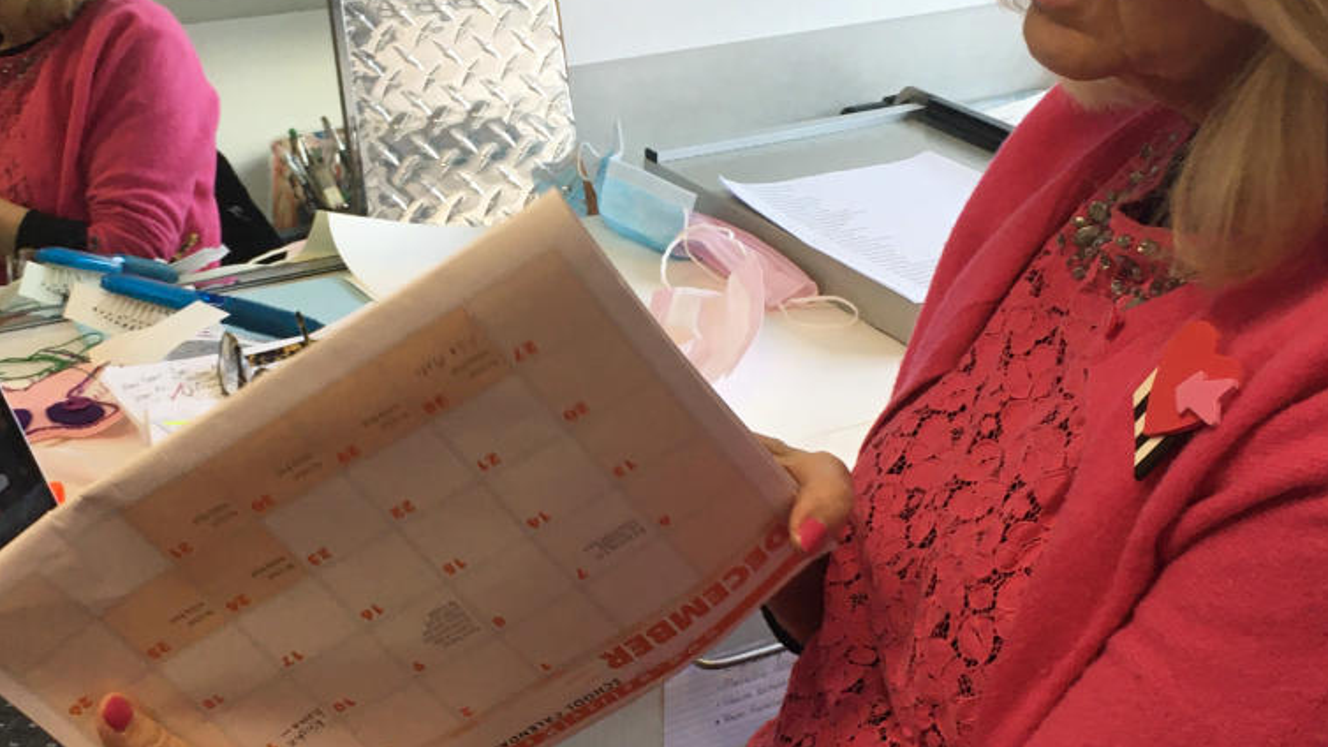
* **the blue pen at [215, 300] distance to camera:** 1.329 m
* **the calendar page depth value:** 0.832 m
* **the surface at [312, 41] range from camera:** 1.440 m
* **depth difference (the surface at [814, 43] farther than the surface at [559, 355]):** 0.889 m
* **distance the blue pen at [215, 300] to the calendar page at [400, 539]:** 0.535 m
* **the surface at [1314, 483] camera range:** 0.758 m
